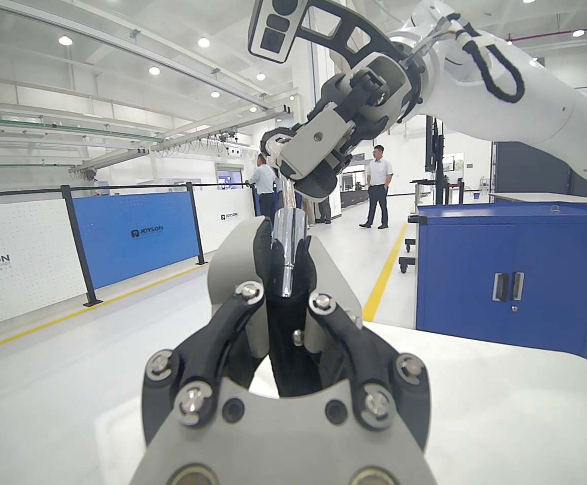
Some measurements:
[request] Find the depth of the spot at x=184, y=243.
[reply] Approximately 3218 mm.
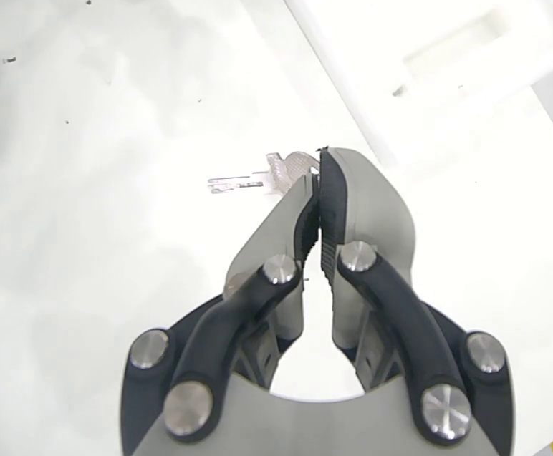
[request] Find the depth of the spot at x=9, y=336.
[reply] Approximately 323 mm.
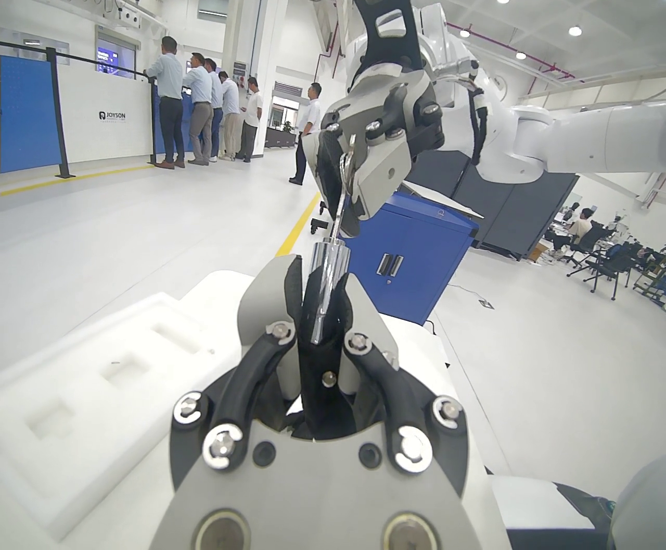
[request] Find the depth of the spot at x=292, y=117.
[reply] Approximately 6410 mm.
